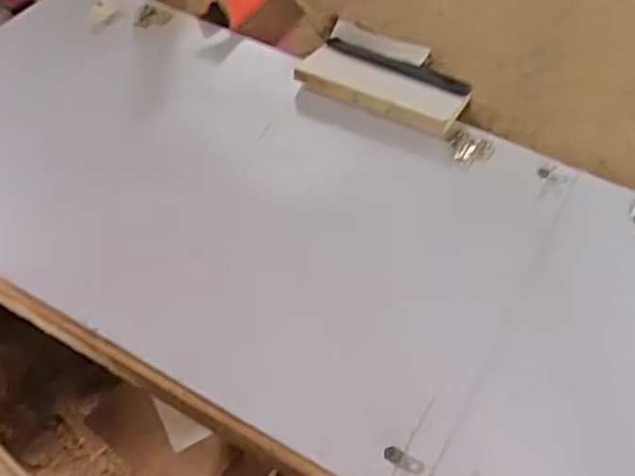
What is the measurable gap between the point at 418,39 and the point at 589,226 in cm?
39.9

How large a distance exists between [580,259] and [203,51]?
0.577m

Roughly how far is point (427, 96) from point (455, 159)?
10.1 centimetres

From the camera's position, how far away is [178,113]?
89.8cm

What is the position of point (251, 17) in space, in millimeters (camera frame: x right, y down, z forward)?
(-101, -338, 1039)

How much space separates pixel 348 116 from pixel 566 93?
1.114 ft

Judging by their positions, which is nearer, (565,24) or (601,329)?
(601,329)

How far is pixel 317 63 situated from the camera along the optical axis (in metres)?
0.910

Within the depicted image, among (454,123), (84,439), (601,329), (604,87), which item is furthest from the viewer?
(84,439)

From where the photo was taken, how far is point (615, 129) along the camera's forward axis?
0.922 m

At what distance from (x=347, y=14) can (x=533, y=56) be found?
29.5 centimetres

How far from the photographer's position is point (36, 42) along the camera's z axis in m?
0.981

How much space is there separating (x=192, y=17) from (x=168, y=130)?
0.221 metres

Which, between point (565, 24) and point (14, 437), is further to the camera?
point (14, 437)

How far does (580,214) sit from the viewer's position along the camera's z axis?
780mm

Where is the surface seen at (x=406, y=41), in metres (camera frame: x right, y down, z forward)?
(0.131, -0.287, 0.983)

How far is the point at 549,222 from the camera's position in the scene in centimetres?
78.4

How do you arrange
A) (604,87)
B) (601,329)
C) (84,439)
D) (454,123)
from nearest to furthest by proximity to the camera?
(601,329) → (454,123) → (604,87) → (84,439)

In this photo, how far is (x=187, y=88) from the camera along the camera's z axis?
3.000 ft

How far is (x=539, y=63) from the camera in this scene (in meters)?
1.001

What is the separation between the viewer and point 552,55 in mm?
1012

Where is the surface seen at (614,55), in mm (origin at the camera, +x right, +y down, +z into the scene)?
(451, -276, 1010)
